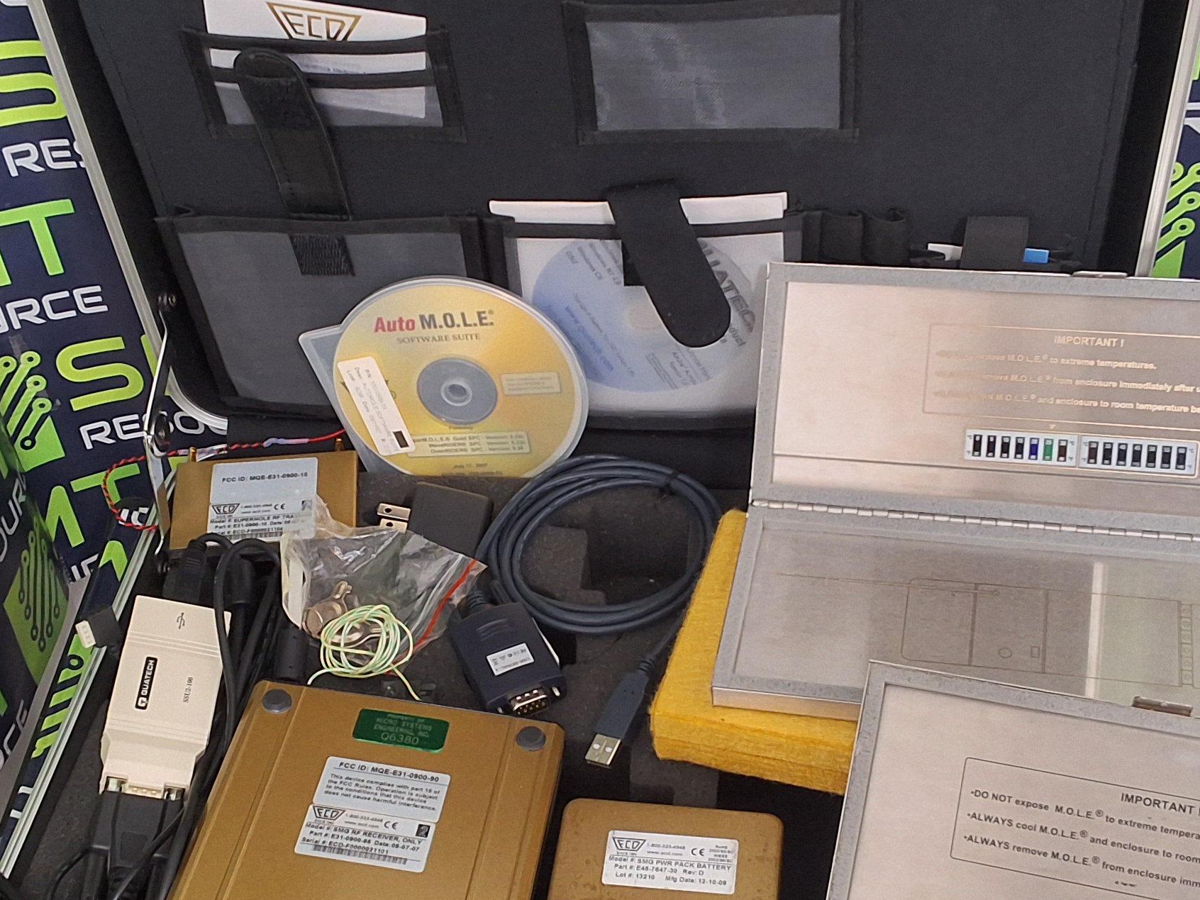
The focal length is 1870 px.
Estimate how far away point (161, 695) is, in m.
0.757
